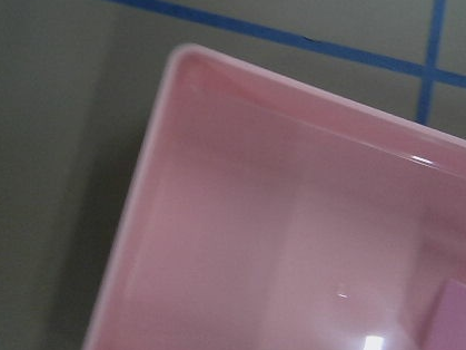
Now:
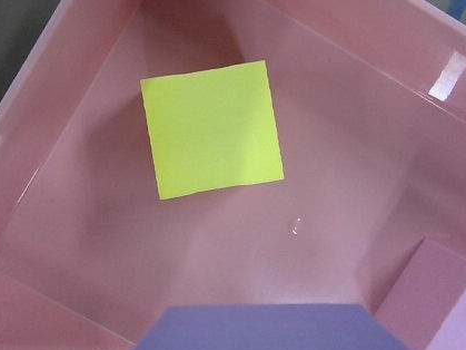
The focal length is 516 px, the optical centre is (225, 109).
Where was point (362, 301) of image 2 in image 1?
[410, 342]
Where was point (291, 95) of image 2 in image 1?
[311, 183]
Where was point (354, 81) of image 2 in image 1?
[358, 161]
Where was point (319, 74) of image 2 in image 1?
[329, 161]
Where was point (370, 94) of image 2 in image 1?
[374, 168]
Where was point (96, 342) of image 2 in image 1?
out of view
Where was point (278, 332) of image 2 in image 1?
out of view
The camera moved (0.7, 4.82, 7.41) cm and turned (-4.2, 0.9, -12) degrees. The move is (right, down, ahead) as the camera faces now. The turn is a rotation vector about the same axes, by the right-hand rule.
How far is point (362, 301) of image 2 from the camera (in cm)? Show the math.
In image 1: (410, 342)
Lens distortion: small
Without the rotation = (410, 342) rotated by (4.2, -0.9, 12) degrees = (349, 328)
Disparity in y = 328 - 301 = 27 px
Pixels from centre = 328 - 109 = 219 px
Depth = (focal length · move down - pixels from centre · move ahead) / disparity = (516 · 4.82 - 219 · 7.41) / 27 = (2487.12 - 1622.79) / 27 = 864.33 / 27 = 32.0 cm
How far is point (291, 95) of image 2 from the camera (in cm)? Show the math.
In image 1: (311, 183)
Lens distortion: small
Without the rotation = (311, 183) rotated by (4.2, -0.9, 12) degrees = (289, 160)
Disparity in y = 160 - 95 = 65 px
Pixels from centre = 160 - 109 = 51 px
Depth = (focal length · move down - pixels from centre · move ahead) / disparity = (516 · 4.82 - 51 · 7.41) / 65 = (2487.12 - 377.91) / 65 = 2109.21 / 65 = 32.4 cm
